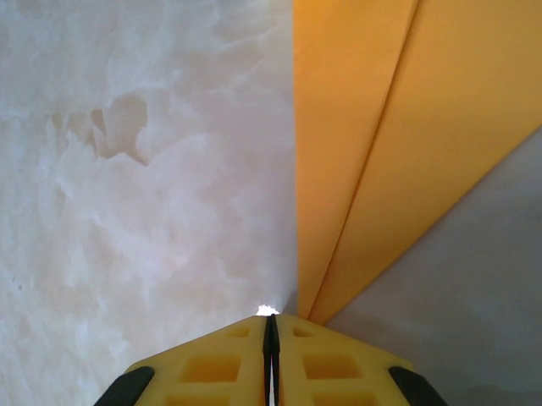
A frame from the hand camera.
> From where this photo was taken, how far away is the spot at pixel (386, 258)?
Looks like 7.7 centimetres.
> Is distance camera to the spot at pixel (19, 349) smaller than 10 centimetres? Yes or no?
no
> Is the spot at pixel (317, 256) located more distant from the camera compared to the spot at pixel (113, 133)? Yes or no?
no
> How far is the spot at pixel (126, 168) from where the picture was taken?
Looks like 13.4 centimetres.
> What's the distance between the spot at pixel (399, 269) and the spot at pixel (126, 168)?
About 10.9 centimetres.
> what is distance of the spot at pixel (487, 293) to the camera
6.8 centimetres from the camera.
